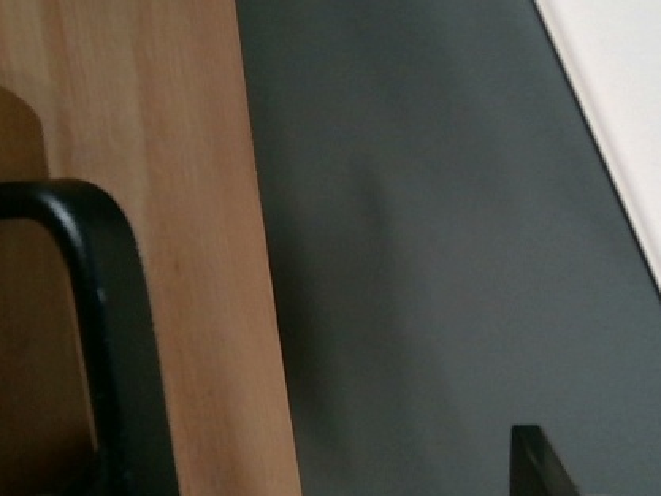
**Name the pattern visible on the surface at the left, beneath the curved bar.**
Wood grain

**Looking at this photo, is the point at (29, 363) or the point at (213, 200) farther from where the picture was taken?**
The point at (213, 200).

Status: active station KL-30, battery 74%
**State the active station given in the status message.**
The active station is KL-30.

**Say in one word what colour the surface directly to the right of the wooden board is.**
Grey

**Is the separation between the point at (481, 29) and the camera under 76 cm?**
Yes.

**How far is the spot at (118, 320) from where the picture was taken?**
11.6 cm.

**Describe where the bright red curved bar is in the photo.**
The curved bar at the left is black, not red.

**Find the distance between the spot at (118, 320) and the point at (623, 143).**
27.4 cm.

